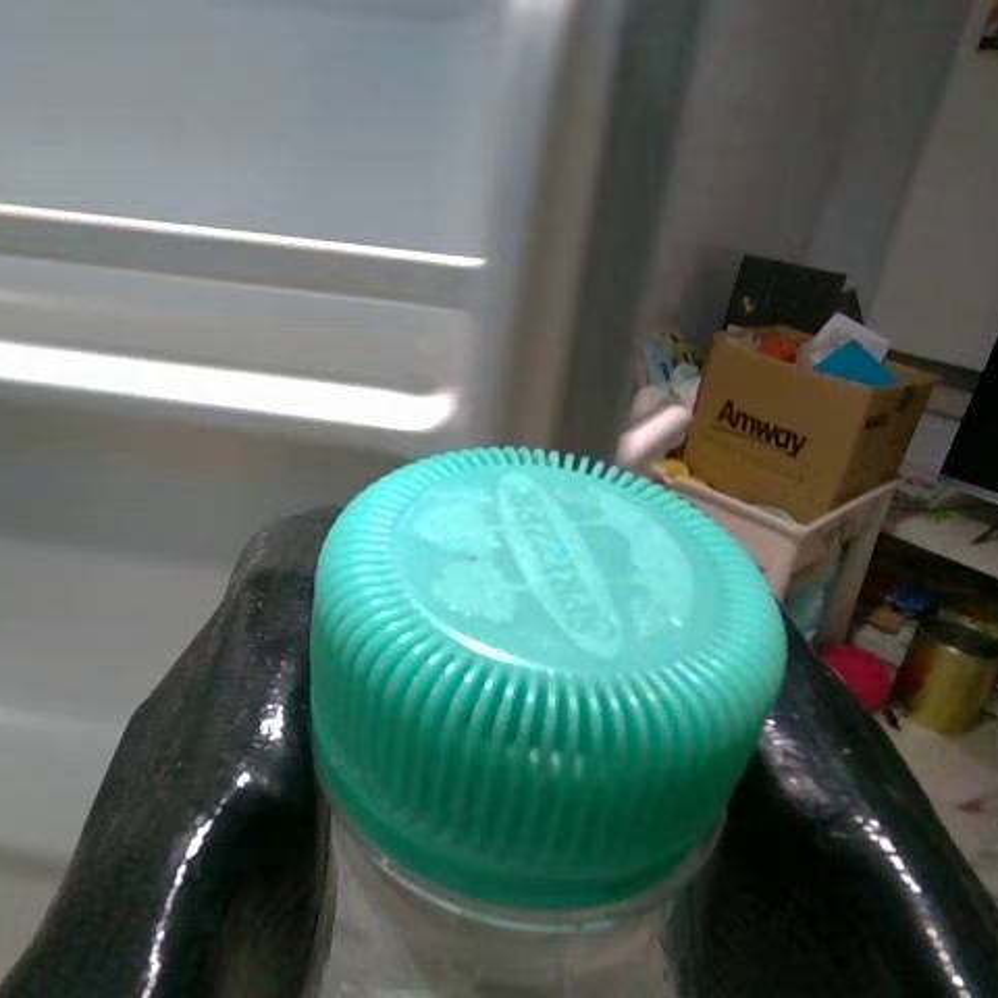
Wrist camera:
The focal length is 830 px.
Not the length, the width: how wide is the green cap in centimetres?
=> 3.5 centimeters
